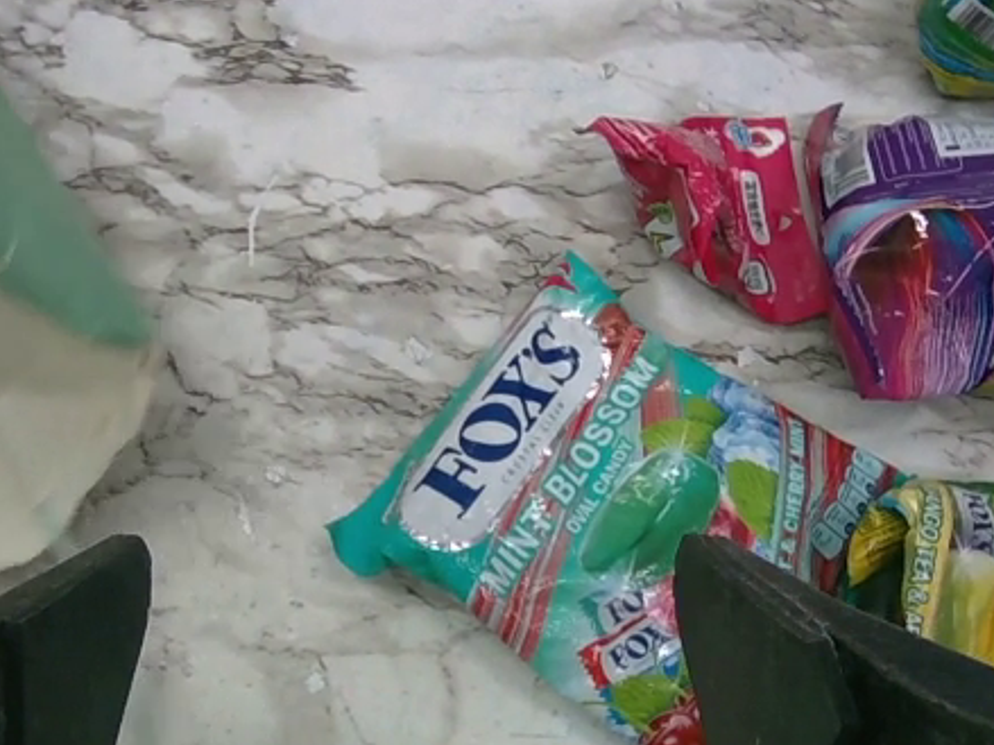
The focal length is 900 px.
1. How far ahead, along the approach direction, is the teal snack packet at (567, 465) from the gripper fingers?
~9.4cm
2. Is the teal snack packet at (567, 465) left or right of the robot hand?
Right
